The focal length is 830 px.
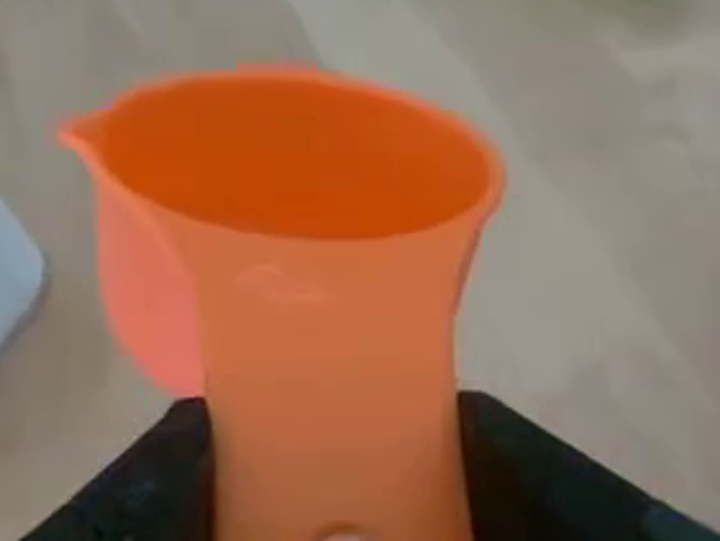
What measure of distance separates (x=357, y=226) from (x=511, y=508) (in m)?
0.108

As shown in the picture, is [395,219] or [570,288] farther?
[570,288]

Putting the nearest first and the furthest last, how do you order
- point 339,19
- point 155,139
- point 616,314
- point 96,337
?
point 155,139 < point 616,314 < point 96,337 < point 339,19

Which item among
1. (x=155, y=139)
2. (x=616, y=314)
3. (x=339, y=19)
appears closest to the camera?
(x=155, y=139)

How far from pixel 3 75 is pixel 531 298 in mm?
275

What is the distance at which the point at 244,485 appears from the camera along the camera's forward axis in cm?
9.5

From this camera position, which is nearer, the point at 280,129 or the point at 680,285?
the point at 280,129

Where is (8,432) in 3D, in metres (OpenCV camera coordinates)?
(-0.133, 0.061, 0.300)

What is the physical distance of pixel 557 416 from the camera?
0.267 m

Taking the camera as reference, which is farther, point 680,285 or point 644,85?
point 644,85

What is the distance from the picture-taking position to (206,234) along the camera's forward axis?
0.121 meters

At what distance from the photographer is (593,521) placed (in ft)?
0.240

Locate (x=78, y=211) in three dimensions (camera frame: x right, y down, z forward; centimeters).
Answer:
(-12.0, -2.5, 34.2)

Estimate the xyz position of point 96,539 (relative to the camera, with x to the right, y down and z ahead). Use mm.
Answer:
(-21, 22, 65)

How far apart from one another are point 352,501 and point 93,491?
0.032 meters

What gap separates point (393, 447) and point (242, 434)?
0.018 metres

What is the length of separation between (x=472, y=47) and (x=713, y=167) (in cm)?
10.1

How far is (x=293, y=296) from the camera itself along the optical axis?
114 millimetres

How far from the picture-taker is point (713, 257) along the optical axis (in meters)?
0.282

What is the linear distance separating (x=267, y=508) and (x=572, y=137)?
0.247 metres

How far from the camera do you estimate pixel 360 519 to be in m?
0.094

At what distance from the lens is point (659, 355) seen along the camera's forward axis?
0.271 meters

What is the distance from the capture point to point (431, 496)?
9.6 centimetres
